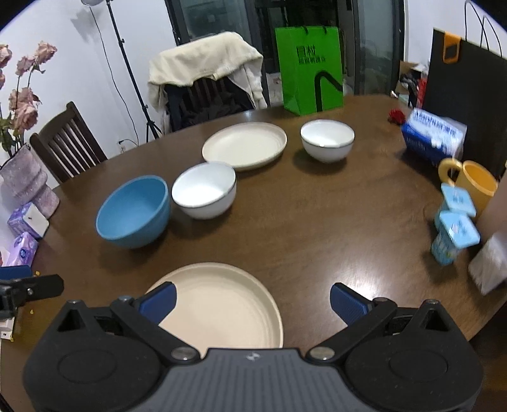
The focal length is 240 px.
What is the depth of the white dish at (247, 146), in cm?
55.3
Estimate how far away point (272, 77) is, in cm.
302.0
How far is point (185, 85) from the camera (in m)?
1.114
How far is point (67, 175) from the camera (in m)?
0.747
